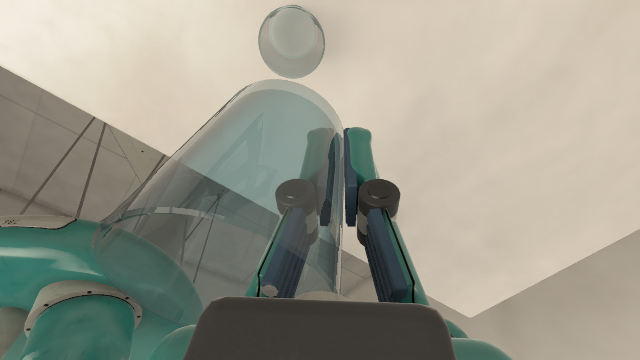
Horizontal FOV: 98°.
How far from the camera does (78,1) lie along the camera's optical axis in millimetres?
360

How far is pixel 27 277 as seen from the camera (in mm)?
448

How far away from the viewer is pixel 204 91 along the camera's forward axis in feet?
1.425

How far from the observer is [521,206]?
619 mm

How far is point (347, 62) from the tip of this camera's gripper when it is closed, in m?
0.335

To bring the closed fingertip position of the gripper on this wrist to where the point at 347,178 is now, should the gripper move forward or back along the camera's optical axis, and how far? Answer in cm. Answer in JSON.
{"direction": "back", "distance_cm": 2.7}

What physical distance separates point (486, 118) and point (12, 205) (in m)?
2.072

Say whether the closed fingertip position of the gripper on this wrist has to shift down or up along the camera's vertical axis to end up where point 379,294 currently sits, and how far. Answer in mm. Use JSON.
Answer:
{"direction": "down", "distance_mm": 45}

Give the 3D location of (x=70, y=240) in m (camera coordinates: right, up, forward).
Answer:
(-0.402, -0.097, 0.452)

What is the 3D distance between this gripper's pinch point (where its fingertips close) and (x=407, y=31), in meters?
0.358

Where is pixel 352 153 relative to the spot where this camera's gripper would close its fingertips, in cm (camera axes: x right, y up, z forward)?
(0.5, 0.4, -1.6)

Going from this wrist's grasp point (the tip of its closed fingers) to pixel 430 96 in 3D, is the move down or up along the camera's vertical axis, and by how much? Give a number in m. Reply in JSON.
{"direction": "up", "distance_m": 0.130}

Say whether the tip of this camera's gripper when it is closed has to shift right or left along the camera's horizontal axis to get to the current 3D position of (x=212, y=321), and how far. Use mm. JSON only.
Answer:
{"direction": "left", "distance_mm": 22}

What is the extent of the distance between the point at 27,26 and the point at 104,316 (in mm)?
424

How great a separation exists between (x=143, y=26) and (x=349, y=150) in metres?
0.409

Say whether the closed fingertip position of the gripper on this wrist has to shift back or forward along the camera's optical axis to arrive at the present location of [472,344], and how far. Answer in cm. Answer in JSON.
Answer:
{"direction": "back", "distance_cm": 8.5}

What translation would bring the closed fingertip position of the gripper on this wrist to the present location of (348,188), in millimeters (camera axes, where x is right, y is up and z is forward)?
(2, -11, -30)

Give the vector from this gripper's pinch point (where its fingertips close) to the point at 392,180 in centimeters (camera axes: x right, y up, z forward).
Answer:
(13.4, -0.9, 42.0)

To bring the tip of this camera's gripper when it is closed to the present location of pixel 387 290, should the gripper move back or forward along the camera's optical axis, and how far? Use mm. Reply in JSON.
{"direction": "back", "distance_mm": 55}

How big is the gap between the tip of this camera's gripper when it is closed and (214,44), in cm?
35.8
